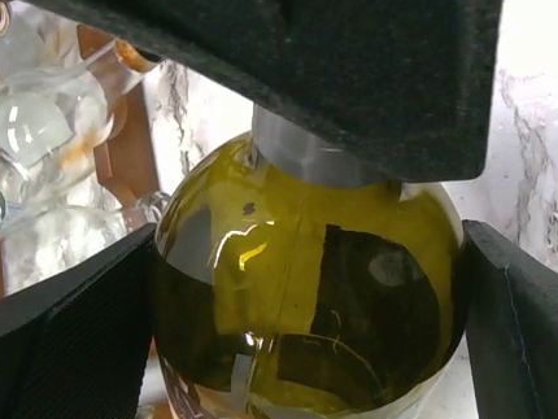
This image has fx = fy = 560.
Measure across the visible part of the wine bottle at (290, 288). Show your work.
True size ≈ 6.7 cm
Endpoints: (155, 288), (467, 288)
Size in pixels = 467 - 155 = 312 px
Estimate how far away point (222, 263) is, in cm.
10.7
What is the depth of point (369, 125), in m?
0.074
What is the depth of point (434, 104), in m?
0.071
